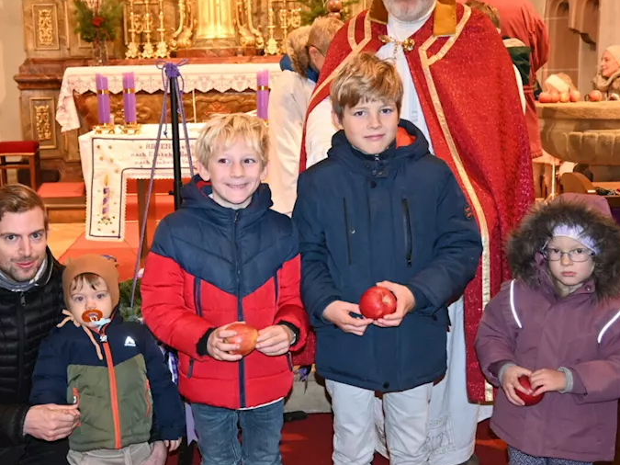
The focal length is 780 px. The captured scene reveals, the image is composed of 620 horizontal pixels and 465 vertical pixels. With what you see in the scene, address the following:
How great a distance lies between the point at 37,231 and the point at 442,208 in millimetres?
1257

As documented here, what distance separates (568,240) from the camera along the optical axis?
2387mm

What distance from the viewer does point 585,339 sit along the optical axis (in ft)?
7.91

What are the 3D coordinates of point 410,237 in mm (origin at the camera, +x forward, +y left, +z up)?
(2415, -300, -15)

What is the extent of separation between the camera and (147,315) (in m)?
2.33

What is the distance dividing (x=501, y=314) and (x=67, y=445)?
153cm

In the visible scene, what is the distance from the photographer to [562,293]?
2.46m

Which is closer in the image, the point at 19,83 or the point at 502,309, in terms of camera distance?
the point at 502,309

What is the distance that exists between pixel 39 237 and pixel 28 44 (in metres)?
8.43

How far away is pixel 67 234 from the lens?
693cm

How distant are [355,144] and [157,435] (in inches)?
43.0

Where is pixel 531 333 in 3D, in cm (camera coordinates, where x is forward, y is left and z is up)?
(246, -67, -31)

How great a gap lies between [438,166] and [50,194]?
273 inches

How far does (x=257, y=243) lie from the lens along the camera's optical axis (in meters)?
2.40

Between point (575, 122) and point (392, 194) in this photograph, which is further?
point (575, 122)

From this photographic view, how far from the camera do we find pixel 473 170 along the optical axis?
289 centimetres

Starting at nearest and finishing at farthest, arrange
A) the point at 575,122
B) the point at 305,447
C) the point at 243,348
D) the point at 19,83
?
the point at 243,348, the point at 305,447, the point at 575,122, the point at 19,83

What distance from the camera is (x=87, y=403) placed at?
231cm

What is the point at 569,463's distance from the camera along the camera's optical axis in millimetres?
2486

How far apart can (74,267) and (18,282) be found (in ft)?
0.75

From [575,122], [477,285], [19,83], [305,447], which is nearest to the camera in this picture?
[477,285]

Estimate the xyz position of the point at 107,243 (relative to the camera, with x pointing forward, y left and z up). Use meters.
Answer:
(6.49, 1.72, -0.10)

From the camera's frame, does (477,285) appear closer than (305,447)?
Yes
